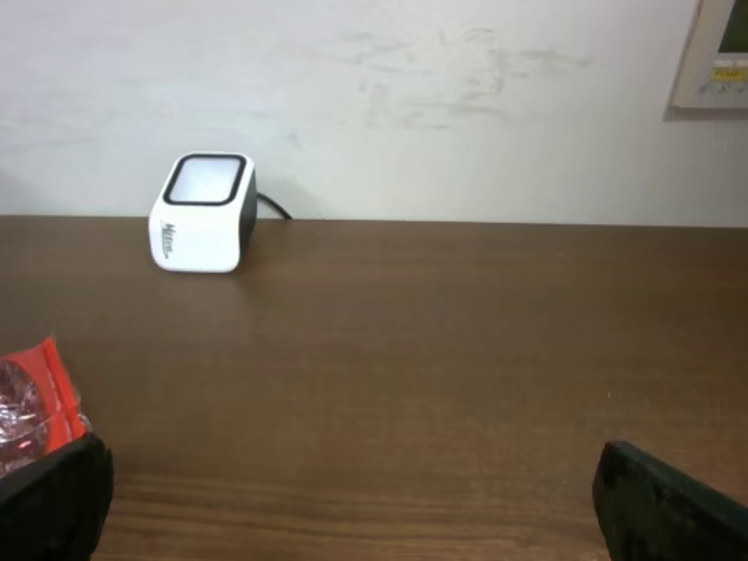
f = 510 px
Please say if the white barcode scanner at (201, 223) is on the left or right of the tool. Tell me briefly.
Left!
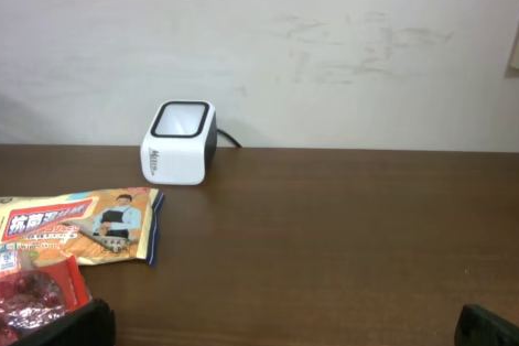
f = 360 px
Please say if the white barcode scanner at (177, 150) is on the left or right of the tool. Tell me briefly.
Left!
